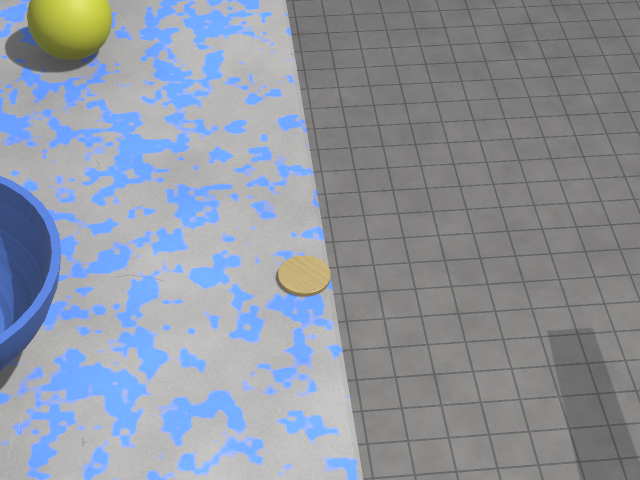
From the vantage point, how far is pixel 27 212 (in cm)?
43.5

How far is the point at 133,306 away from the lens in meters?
0.450

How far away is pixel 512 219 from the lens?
1690mm

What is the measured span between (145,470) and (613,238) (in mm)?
1344

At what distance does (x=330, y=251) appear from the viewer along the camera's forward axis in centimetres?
164.0

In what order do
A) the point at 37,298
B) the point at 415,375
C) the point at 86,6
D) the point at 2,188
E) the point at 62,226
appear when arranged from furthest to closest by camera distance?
the point at 415,375 > the point at 86,6 > the point at 62,226 > the point at 2,188 > the point at 37,298

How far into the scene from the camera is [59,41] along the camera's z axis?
20.87 inches

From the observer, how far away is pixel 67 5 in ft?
1.725

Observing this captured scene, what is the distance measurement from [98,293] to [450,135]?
1393 mm

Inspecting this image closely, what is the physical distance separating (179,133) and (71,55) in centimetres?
6.2

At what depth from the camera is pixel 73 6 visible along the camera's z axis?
1.726ft

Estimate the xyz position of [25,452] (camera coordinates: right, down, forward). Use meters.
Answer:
(-0.093, 0.067, 0.404)

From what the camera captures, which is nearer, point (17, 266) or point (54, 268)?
point (54, 268)

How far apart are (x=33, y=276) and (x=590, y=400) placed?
3.711ft

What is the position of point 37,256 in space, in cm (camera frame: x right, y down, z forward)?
(-9.6, 0.6, 43.5)

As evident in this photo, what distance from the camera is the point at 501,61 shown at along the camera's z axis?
1940mm

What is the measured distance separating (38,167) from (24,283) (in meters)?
0.077

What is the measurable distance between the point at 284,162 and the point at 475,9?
62.55 inches

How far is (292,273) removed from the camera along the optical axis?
460mm

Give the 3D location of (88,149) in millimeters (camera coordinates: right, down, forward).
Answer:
(-92, -36, 510)

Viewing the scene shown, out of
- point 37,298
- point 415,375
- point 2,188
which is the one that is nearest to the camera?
point 37,298

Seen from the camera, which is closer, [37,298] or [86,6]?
[37,298]

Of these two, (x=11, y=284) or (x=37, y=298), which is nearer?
(x=37, y=298)
